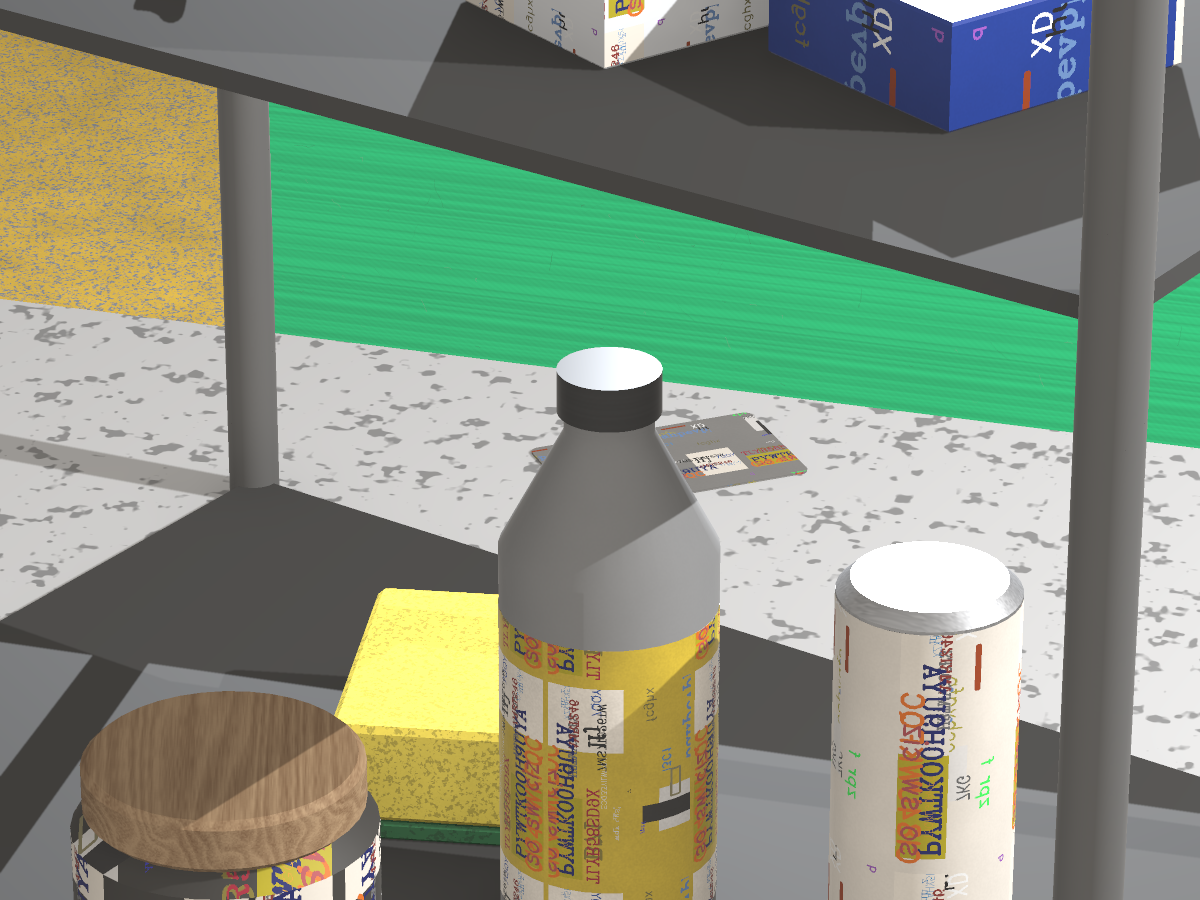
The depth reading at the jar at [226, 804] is 1.33 m.
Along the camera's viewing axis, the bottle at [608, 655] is 1.48 m out.
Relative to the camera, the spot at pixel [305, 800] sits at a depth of 1.33 m.
